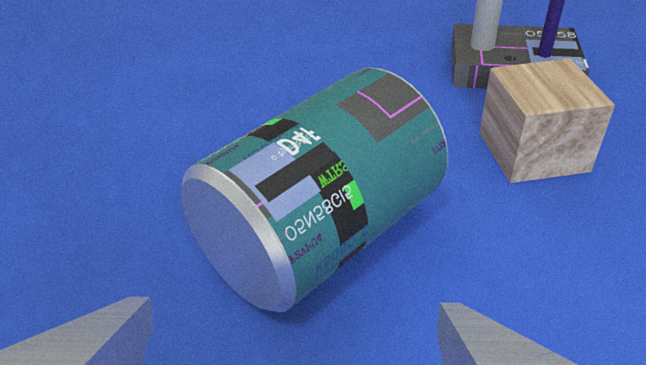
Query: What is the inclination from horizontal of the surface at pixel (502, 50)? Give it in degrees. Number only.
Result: 0
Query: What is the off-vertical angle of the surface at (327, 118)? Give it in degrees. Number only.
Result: 86
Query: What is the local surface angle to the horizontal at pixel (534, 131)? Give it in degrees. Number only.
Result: 90
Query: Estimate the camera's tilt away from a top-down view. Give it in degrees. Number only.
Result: 49
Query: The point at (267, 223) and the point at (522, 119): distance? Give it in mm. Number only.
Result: 154
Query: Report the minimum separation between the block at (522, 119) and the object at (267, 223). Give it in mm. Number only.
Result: 47
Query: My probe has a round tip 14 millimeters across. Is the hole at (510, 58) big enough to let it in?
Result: nope
